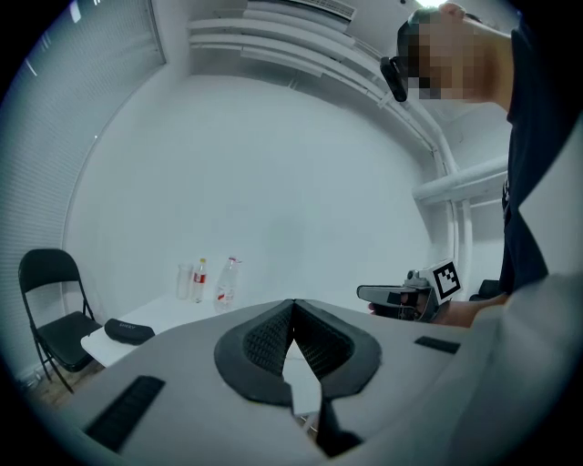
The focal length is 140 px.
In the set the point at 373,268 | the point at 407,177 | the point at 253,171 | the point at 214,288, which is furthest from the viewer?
the point at 407,177

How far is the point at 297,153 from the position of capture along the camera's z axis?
0.917 metres

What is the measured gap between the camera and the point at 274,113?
3.006ft

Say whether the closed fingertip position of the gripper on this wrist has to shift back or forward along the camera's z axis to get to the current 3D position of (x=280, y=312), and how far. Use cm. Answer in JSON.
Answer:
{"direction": "back", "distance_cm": 2.3}

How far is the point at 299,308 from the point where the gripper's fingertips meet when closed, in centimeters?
1.5

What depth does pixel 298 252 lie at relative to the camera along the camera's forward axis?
83.3cm

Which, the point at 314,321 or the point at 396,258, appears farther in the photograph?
the point at 396,258

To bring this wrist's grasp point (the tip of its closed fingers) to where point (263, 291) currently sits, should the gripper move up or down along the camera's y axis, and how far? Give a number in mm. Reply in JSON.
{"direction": "down", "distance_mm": 293}

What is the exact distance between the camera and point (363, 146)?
3.709 ft

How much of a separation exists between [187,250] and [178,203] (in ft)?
0.950

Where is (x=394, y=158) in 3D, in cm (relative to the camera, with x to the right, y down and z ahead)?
(119.6, -85.9, 126.8)

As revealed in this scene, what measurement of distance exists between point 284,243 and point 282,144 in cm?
71.3

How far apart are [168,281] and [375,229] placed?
148.9cm

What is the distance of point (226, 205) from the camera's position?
751 mm

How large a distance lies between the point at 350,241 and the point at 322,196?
1.249 ft

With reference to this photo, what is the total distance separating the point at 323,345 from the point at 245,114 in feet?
4.339

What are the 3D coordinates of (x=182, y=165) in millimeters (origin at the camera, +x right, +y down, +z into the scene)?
(-705, -434, 695)

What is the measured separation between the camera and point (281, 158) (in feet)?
2.886

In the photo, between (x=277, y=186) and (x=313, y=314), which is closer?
(x=313, y=314)

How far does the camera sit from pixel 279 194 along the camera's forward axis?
2.769ft

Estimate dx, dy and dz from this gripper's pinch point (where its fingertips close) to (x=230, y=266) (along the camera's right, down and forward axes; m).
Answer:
(-0.327, 0.121, 0.552)

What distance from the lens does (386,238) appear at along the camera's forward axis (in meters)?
1.061

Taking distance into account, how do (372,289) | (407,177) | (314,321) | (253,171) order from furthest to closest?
(407,177), (253,171), (372,289), (314,321)

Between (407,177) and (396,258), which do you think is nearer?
(396,258)

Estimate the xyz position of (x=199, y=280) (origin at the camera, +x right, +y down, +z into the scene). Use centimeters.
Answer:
(-48.8, 25.8, 62.7)

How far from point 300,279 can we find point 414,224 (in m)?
1.414

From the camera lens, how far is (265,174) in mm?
837
